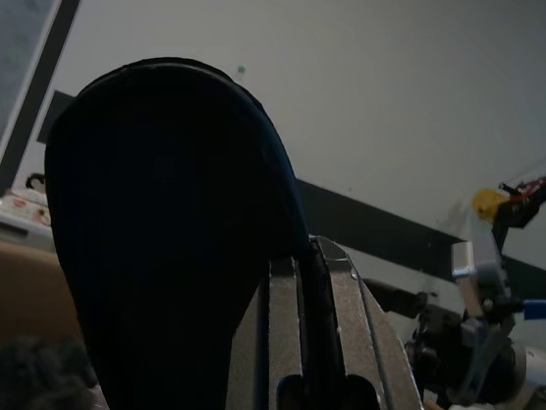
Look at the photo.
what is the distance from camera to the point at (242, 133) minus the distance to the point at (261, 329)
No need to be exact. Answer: 0.03 metres
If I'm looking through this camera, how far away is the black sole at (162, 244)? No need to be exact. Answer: 0.13 metres
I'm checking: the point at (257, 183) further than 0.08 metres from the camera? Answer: Yes
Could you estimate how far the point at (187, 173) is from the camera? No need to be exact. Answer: 0.12 metres
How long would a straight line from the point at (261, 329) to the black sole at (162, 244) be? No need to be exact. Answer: 0.07 metres
